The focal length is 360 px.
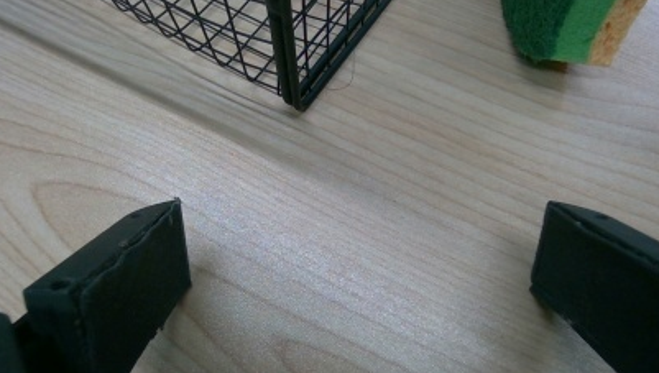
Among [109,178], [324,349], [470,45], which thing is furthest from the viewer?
[470,45]

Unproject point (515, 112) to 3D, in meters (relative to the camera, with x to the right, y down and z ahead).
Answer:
(0.062, -0.025, 0.120)

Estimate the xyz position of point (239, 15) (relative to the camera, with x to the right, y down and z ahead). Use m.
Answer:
(-0.036, -0.068, 0.142)

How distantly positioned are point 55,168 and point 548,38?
16.2 cm

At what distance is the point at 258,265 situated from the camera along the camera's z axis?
0.10 m

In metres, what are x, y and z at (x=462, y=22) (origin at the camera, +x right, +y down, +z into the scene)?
(0.053, -0.065, 0.141)

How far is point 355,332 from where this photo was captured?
89mm

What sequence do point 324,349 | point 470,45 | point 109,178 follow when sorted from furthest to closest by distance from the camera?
point 470,45
point 109,178
point 324,349

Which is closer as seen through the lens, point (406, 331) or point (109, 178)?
point (406, 331)

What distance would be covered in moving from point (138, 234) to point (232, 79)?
7.7cm

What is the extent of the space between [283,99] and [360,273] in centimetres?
6.0

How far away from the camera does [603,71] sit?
12.9cm

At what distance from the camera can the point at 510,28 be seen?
13.6 cm

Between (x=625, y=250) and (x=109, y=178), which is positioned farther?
(x=109, y=178)

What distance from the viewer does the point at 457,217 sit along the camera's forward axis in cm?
10.3

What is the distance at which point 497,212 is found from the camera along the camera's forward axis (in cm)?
10.4

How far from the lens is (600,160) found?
11.2cm

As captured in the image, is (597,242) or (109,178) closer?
(597,242)

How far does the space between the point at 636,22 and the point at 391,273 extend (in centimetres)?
14.3

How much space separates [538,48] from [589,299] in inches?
3.42

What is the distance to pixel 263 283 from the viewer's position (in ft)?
0.31

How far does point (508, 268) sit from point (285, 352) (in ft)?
0.21

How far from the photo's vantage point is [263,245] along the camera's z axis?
0.328 feet
